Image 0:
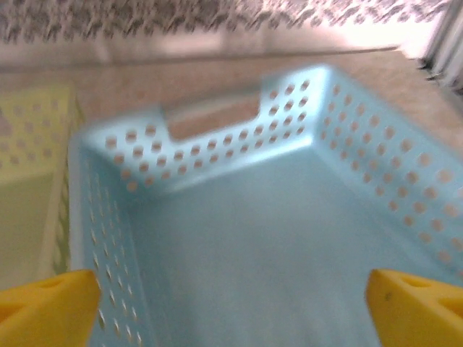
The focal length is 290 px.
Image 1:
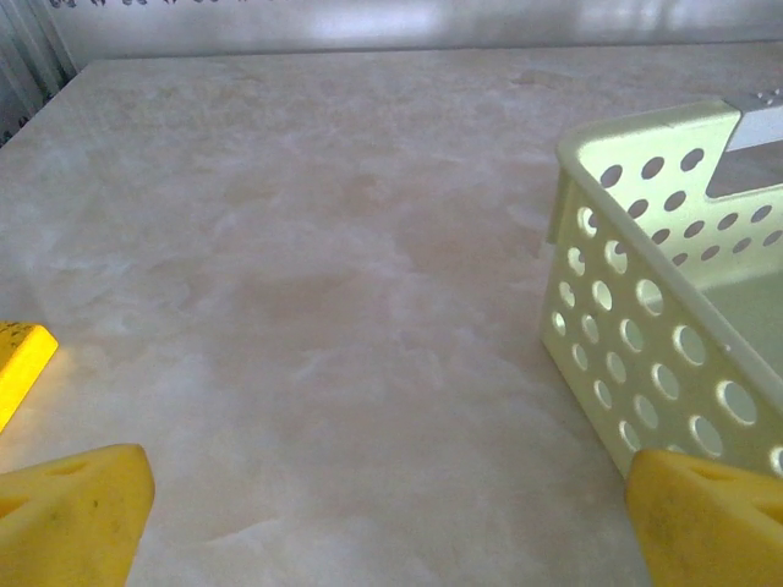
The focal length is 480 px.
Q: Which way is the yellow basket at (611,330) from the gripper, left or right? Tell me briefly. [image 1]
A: Confirmed: right.
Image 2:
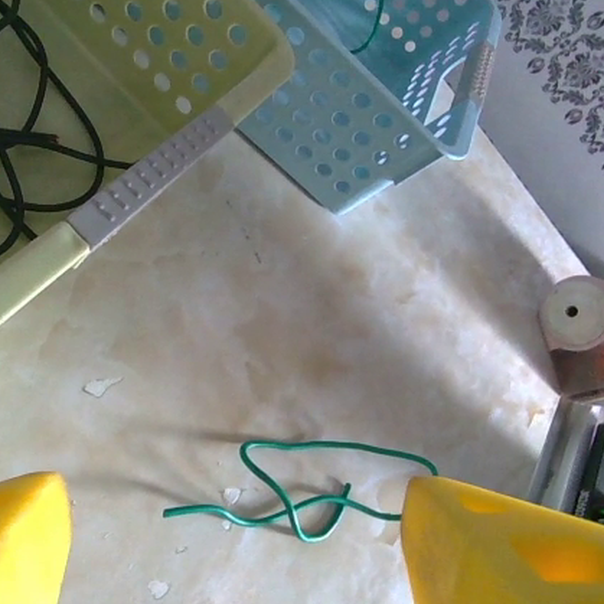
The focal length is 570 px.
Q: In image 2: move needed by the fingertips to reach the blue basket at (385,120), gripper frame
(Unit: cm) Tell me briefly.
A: 7.3 cm to the right, 2.8 cm up and 21.9 cm forward to get there.
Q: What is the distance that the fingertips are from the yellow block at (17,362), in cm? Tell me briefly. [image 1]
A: approx 16.6 cm
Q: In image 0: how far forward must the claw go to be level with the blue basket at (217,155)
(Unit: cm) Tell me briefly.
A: About 17.4 cm along the axis.
